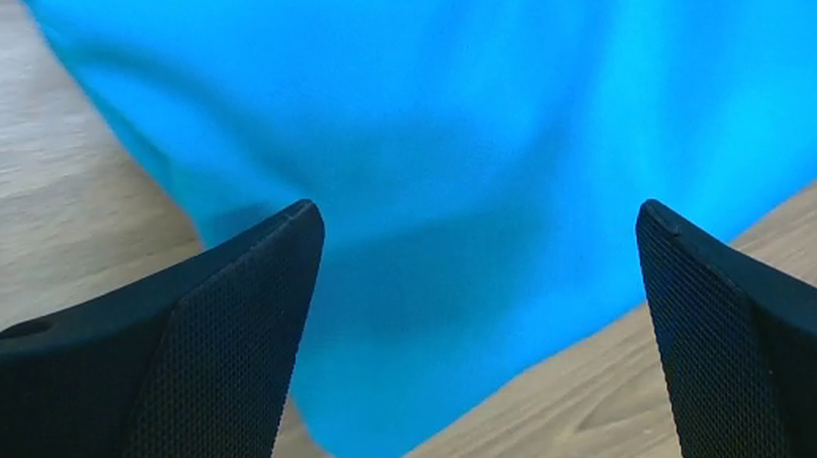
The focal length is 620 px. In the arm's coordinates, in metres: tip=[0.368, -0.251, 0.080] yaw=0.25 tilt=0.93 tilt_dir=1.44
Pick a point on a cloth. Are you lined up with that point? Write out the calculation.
Cloth: pixel (478, 2)
Spot straight below the gripper: (427, 197)
Error right in the image ≈ 0.015 m
Error up in the image ≈ 0.057 m
Image right, in the arm's axes = (cos(yaw), sin(yaw)) = (cos(0.25), sin(0.25)) = (0.969, 0.247)
Image up, in the arm's axes = (-sin(yaw), cos(yaw)) = (-0.247, 0.969)
Move = error right * image right + error up * image up = 0.015 * (0.969, 0.247) + 0.057 * (-0.247, 0.969) = (0.000, 0.059) m
Goal = tip + move = (0.368, -0.251) + (0.000, 0.059) = (0.368, -0.192) m
Length of the move = sqrt(0.000^2 + 0.059^2) = 0.059 m
Lined up (within 0.02 m)? 0.059 >= 0.02, so no
